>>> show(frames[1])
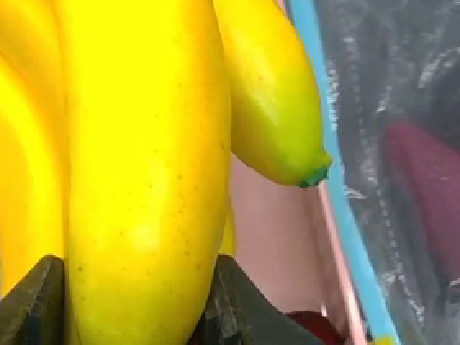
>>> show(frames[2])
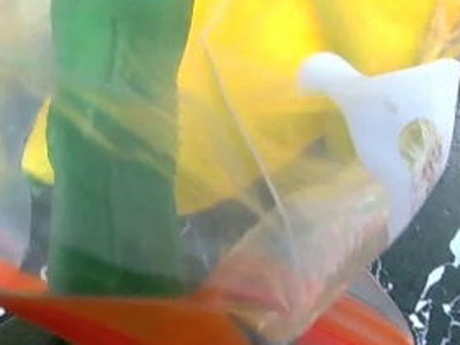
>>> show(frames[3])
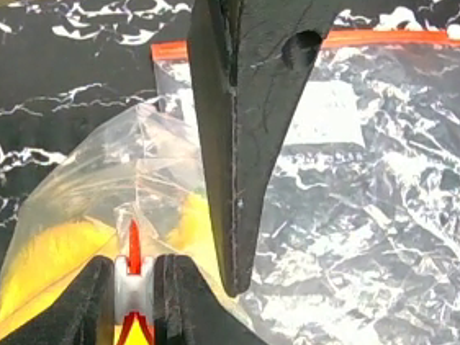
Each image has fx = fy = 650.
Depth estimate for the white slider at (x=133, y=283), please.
13.4 cm
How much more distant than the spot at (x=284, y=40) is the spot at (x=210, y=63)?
2.4 cm
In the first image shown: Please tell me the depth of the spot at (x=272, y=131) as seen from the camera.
14.5 cm
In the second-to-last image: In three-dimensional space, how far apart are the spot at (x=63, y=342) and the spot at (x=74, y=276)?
1.8 cm
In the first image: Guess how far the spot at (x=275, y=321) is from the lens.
9.9 cm
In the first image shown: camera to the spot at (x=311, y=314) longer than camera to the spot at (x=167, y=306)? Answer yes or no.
yes
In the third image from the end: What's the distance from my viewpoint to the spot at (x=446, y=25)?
34.5 cm
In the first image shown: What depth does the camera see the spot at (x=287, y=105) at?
14.5 cm
